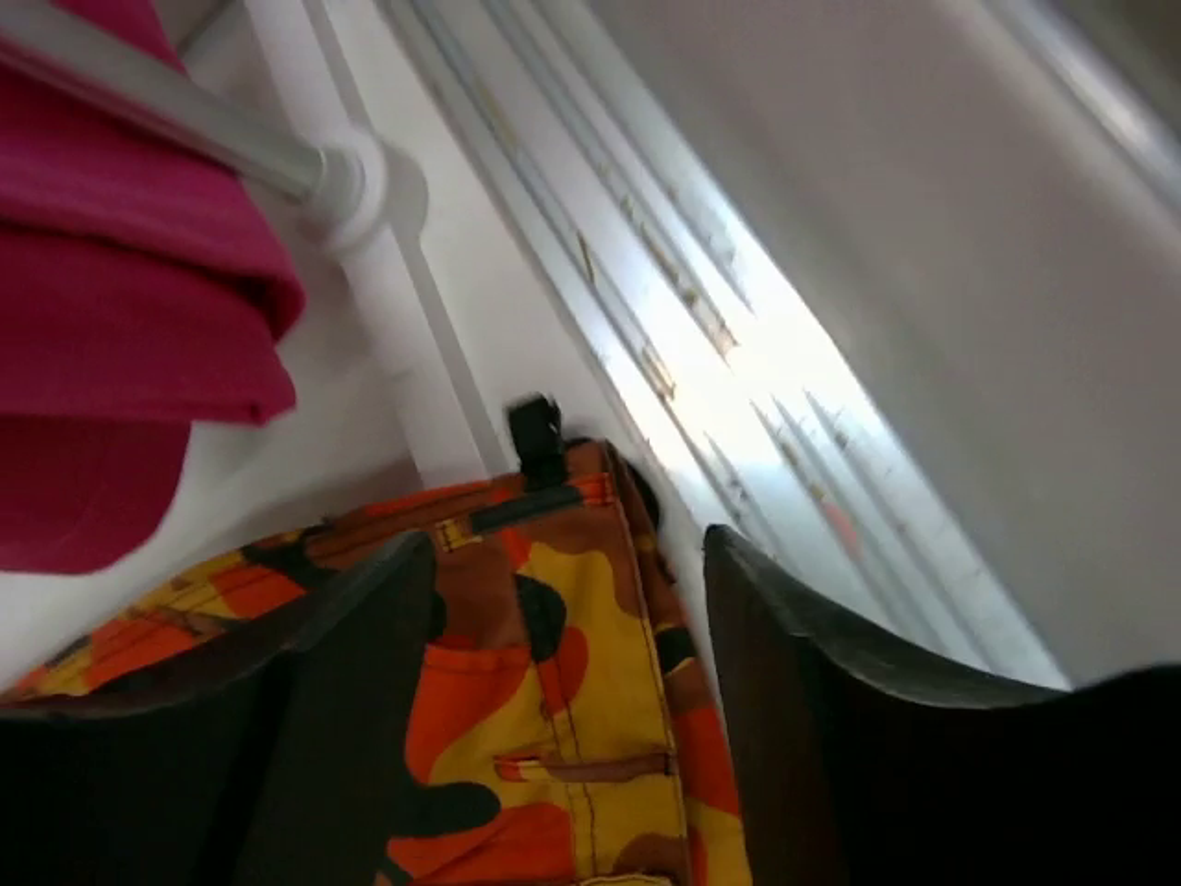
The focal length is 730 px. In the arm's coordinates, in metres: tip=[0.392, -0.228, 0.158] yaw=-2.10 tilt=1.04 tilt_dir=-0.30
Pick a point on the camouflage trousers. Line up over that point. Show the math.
Camouflage trousers: pixel (567, 728)
Where the gripper would land: (714, 540)
Offset right in the picture ≈ -0.046 m
Offset up in the picture ≈ -0.063 m
Picture right, in the arm's axes = (cos(yaw), sin(yaw)) = (cos(-2.10), sin(-2.10)) = (-0.505, -0.863)
Picture up, in the arm's axes = (-sin(yaw), cos(yaw)) = (0.863, -0.505)
Move = offset right × picture right + offset up × picture up = -0.046 × (-0.505, -0.863) + (-0.063) × (0.863, -0.505) = (-0.031, 0.072) m
Target = tip + move = (0.392, -0.228) + (-0.031, 0.072) = (0.361, -0.156) m
Length of the move = √((-0.031)² + 0.072²) = 0.078 m
Lined up before the move (within 0.02 m)? 0.078 ≥ 0.02, so no
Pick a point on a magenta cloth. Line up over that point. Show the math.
Magenta cloth: pixel (150, 296)
Where the gripper would land: (714, 540)
Offset right in the picture ≈ -0.105 m
Offset up in the picture ≈ 0.061 m
Picture right, in the arm's axes = (cos(yaw), sin(yaw)) = (cos(-2.10), sin(-2.10)) = (-0.505, -0.863)
Picture up, in the arm's axes = (-sin(yaw), cos(yaw)) = (0.863, -0.505)
Move = offset right × picture right + offset up × picture up = -0.105 × (-0.505, -0.863) + 0.061 × (0.863, -0.505) = (0.106, 0.060) m
Target = tip + move = (0.392, -0.228) + (0.106, 0.060) = (0.498, -0.168) m
Length of the move = √(0.106² + 0.060²) = 0.122 m
Lined up before the move (within 0.02 m)? 0.122 ≥ 0.02, so no
